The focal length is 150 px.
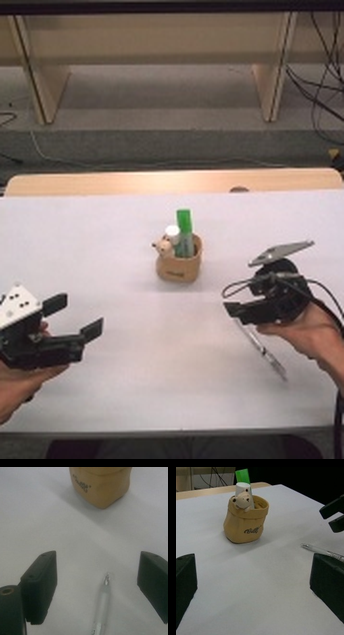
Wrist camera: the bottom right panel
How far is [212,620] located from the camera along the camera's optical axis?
0.612 ft

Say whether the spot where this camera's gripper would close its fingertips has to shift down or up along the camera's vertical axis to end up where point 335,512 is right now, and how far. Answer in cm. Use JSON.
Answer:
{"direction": "up", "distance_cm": 8.3}

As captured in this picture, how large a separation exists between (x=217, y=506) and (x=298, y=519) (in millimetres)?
234

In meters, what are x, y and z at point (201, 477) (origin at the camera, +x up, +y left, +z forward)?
(0.983, 0.777, 1.934)

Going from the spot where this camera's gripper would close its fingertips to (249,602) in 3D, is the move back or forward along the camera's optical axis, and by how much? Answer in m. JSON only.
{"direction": "forward", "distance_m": 0.105}

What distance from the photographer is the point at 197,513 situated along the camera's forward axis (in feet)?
1.19

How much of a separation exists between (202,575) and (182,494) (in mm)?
359

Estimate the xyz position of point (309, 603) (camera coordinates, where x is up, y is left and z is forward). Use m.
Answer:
(-0.080, -0.075, 0.244)

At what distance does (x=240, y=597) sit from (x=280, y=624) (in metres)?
0.06

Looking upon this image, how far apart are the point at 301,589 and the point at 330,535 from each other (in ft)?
0.73

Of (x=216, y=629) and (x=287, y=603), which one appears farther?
(x=287, y=603)

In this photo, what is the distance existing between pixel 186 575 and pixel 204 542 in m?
0.23

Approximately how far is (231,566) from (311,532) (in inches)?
9.81

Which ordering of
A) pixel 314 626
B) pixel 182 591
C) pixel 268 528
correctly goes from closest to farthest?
pixel 182 591 → pixel 314 626 → pixel 268 528

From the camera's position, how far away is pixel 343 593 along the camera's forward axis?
78 mm

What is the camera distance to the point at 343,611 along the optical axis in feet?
0.26

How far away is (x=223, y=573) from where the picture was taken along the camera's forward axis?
245mm

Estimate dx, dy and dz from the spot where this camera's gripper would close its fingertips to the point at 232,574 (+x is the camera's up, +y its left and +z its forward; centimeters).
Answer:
(-3.1, 4.2, 13.5)

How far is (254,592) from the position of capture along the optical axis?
0.23 meters

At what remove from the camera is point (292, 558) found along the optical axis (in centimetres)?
31.7

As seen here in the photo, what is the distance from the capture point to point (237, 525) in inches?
11.12

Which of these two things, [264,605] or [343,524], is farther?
[343,524]

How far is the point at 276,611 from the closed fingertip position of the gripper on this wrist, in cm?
13.4

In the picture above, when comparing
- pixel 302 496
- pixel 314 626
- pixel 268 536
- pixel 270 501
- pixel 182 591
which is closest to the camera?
pixel 182 591

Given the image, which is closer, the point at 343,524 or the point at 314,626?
the point at 314,626

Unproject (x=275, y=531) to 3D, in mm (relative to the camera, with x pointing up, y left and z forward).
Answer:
(47, -35, 378)

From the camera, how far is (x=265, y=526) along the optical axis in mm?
388
